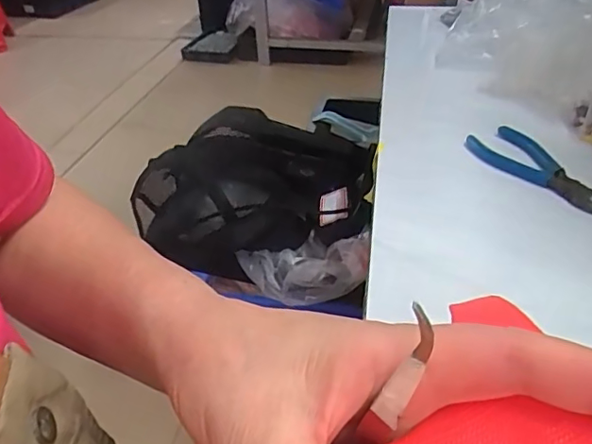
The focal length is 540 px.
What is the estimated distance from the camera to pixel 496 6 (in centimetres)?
59.1

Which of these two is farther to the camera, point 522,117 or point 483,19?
point 483,19

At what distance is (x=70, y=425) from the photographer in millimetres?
199

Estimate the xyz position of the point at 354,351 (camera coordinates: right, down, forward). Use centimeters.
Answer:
(1.8, 3.9, 16.0)

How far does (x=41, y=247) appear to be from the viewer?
0.269 metres

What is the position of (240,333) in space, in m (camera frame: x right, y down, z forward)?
(-0.018, 0.036, 0.175)

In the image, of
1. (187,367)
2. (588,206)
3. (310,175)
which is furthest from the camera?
(310,175)

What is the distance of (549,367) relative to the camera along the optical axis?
0.451 ft

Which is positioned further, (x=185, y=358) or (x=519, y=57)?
(x=519, y=57)

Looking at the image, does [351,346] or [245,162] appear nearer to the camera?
[351,346]

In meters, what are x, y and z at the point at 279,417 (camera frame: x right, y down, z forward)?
(-0.005, 0.055, 0.152)

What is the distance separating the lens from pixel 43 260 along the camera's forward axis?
0.876 ft

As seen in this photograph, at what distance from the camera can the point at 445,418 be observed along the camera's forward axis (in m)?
0.160

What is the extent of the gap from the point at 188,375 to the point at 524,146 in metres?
0.384

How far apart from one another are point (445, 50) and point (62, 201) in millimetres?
497

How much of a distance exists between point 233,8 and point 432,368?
2878 mm

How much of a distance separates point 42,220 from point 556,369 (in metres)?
0.245

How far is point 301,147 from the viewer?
2.337 ft

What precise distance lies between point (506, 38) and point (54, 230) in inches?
18.96

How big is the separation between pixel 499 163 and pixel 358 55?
94.14 inches

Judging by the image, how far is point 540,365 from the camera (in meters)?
0.139

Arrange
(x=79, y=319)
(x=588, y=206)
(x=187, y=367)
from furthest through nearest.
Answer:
(x=588, y=206), (x=79, y=319), (x=187, y=367)

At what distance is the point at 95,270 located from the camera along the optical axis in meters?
0.243
